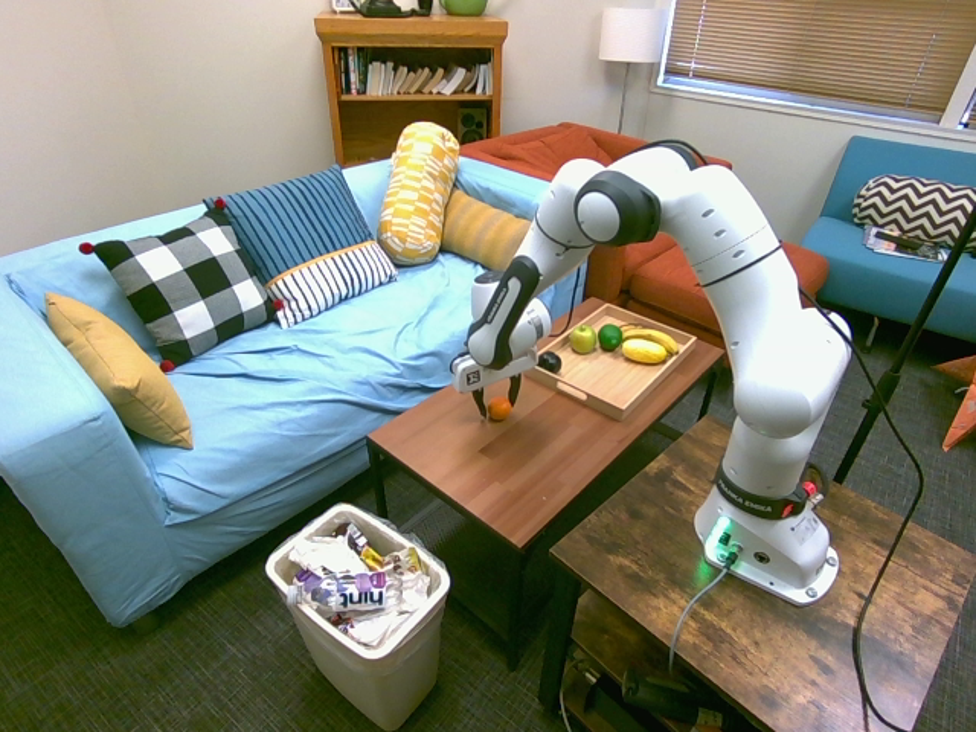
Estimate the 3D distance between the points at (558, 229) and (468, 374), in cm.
42.6
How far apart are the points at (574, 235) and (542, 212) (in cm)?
7.6
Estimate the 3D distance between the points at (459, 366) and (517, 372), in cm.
14.8
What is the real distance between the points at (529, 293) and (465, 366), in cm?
30.5
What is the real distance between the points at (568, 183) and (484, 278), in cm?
32.1
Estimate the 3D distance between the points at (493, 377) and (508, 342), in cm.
24.2
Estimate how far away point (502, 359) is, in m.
1.104
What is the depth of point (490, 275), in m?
1.198
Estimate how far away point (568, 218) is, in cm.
93.5
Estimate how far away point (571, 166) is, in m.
0.916
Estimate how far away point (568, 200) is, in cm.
92.1
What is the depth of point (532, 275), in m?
0.990
